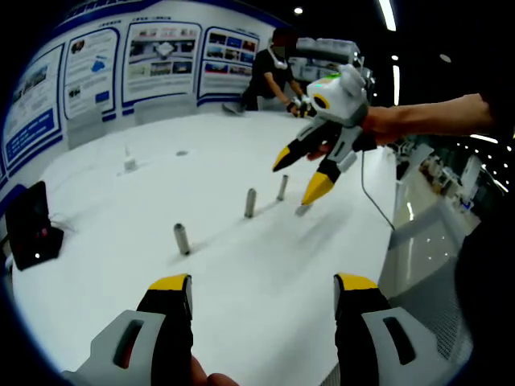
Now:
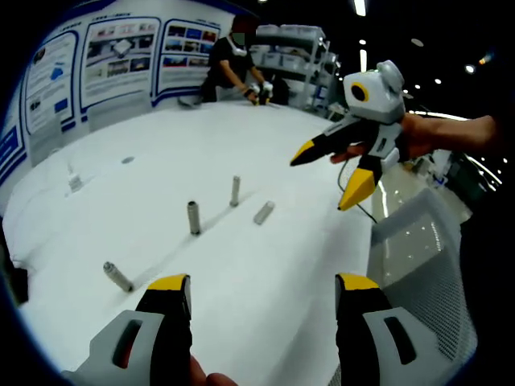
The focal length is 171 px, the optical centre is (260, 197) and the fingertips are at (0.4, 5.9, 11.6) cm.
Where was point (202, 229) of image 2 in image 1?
[254, 214]
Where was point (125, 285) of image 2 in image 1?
[185, 248]
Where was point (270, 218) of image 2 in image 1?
[307, 215]
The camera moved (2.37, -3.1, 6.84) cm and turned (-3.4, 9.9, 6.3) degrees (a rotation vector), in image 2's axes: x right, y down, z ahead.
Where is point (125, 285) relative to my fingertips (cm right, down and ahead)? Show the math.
Match in image 1: (185, 248)
Lens distortion: too large to triangulate
Depth by eye ~ 13.2 cm
Right of the camera ~ -15.6 cm
Down from the camera ~ 10.3 cm
From the fingertips = (right, down, depth) - fingertips = (-15.6, 10.3, 13.2) - (0.4, 5.9, 11.6) = (-16.0, 4.4, 1.6) cm
Between the fingers? no
